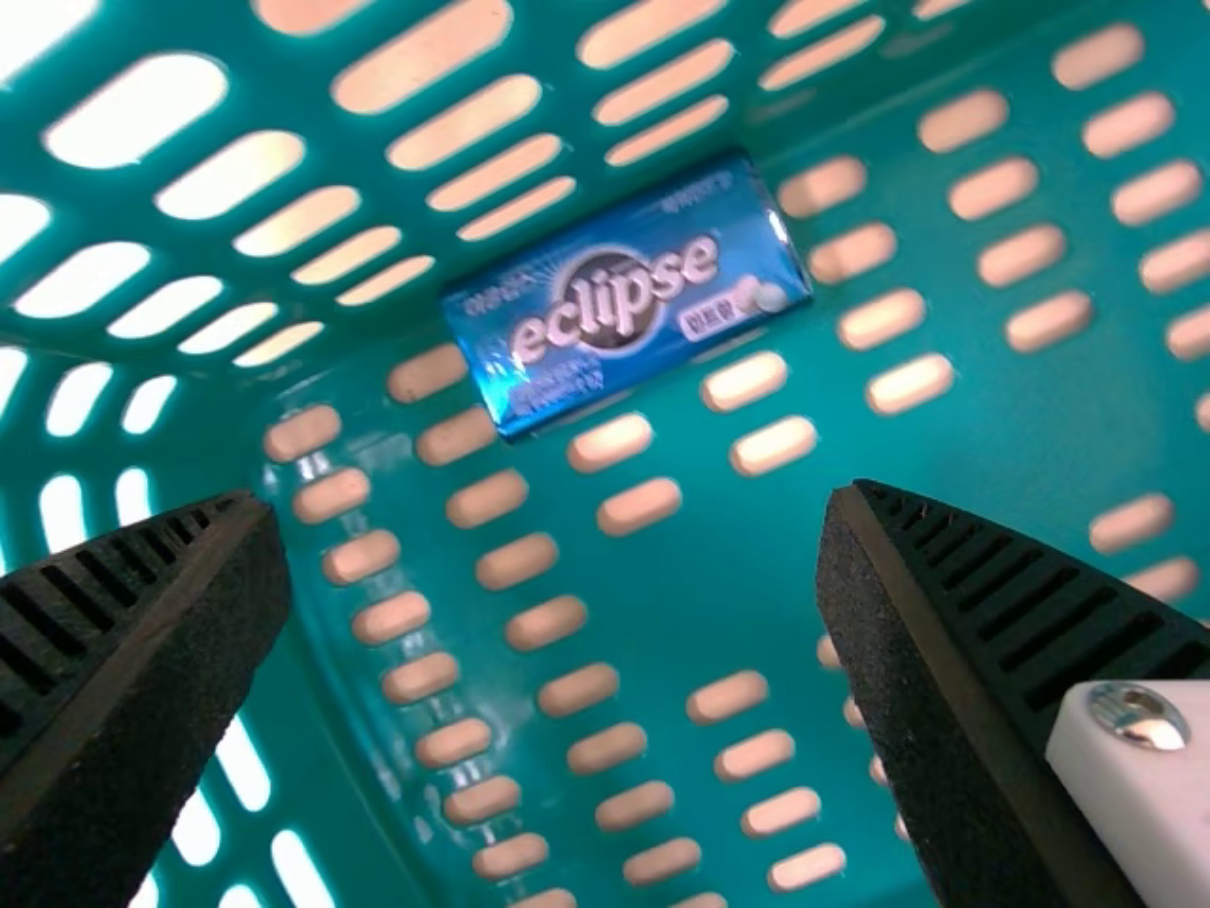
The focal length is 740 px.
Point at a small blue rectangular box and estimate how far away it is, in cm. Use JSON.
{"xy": [677, 269], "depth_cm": 16.2}
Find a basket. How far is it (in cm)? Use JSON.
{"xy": [553, 681], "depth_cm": 19.5}
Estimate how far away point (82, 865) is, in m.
0.068
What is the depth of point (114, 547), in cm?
9.6
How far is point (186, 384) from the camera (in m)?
0.162
